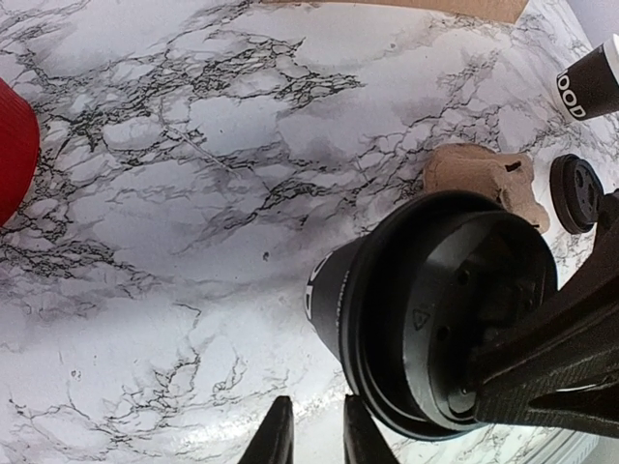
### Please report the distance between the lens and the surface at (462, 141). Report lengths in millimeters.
About 245 mm

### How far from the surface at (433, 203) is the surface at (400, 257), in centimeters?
About 2.4 cm

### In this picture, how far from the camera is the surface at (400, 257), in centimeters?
About 9.3 cm

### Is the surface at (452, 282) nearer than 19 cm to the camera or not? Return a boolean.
True

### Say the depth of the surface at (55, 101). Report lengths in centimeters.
About 16.0 cm

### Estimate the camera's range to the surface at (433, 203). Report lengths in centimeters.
About 10.2 cm

